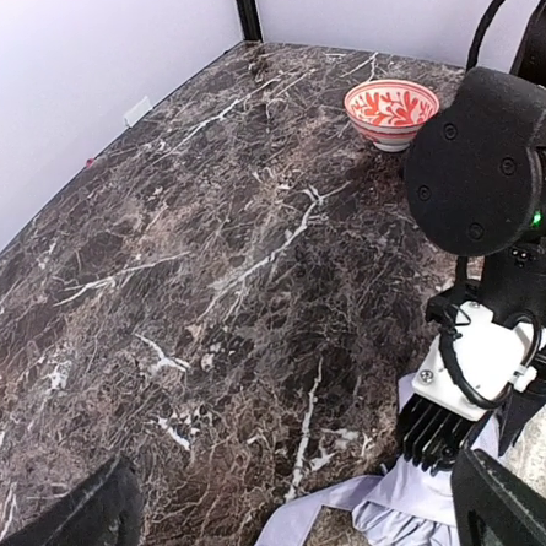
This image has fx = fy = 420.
pixel of the fabric = column 421, row 508
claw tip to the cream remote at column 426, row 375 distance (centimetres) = Not in this picture.
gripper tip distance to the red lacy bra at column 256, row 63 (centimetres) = Not in frame.
